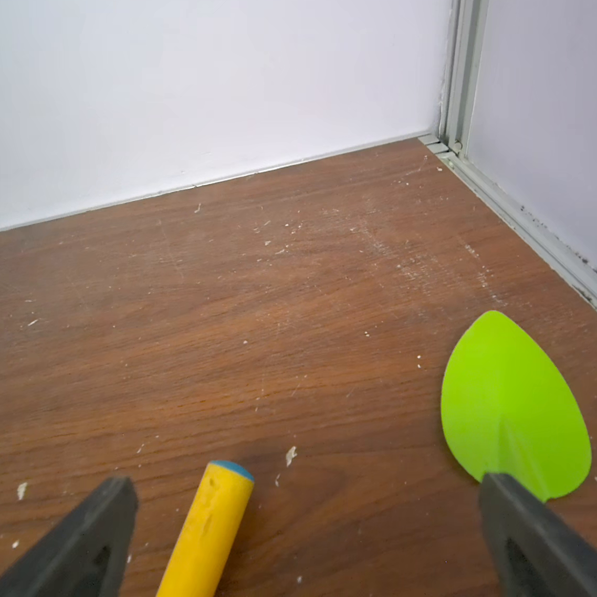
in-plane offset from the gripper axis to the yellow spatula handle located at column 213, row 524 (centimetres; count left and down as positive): 4.0, 9.4
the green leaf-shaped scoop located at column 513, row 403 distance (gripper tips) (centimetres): 19.2
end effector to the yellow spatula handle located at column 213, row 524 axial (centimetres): 4.6
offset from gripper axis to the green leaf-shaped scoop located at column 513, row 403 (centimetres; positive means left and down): -14.0, 7.6
